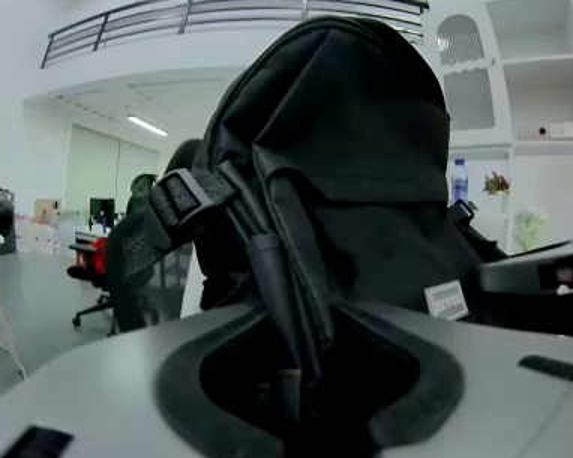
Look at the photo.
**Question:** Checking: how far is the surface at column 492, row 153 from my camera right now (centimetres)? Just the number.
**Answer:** 62.5

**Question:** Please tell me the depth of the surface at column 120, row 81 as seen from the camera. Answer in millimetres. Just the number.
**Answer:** 2209

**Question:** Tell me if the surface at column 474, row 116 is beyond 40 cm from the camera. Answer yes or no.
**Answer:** yes

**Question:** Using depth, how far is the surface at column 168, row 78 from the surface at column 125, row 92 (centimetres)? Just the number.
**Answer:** 120.2

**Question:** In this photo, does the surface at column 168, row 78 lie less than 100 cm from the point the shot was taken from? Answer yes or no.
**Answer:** no

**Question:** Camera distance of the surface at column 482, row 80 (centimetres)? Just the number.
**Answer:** 56.4

